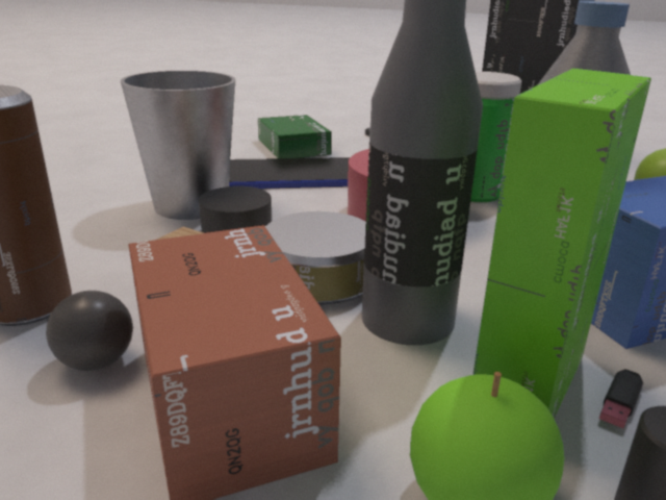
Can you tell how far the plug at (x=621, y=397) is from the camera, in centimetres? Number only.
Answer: 29.4
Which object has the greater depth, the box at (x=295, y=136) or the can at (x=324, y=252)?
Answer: box
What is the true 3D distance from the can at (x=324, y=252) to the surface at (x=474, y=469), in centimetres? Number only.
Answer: 19.6
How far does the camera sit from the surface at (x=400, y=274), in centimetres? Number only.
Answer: 33.0
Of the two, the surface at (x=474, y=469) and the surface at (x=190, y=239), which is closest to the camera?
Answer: surface at (x=474, y=469)
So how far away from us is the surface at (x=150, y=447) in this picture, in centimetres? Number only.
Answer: 27.4
